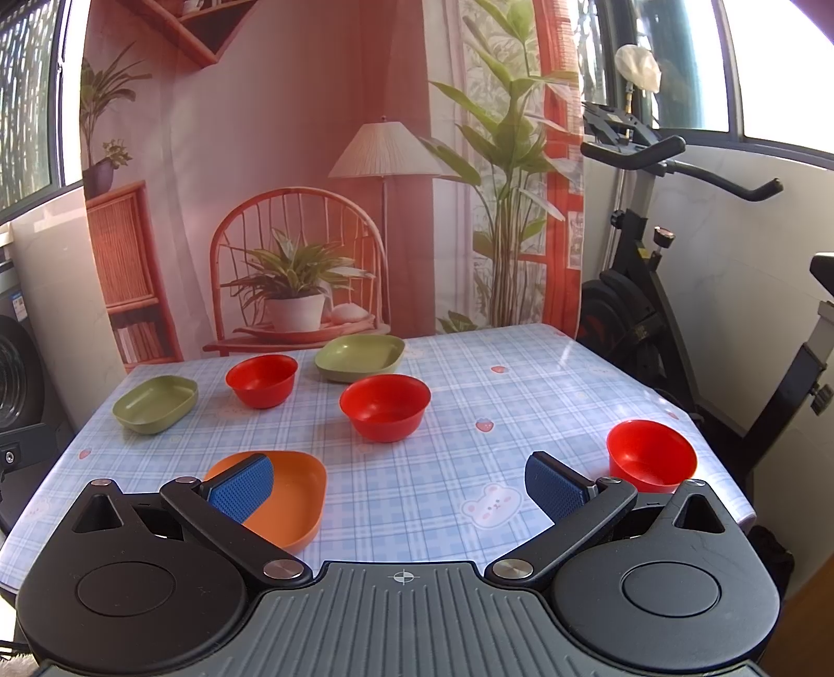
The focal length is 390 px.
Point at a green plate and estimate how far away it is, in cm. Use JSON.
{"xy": [352, 358], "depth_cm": 71.4}
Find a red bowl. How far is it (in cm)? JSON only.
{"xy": [386, 405], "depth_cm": 55.3}
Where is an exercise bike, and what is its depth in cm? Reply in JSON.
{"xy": [626, 318], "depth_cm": 89.6}
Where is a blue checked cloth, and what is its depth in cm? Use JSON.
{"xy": [444, 492], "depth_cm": 41.6}
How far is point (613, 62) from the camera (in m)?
0.98
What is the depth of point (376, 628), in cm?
4.5
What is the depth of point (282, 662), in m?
0.04
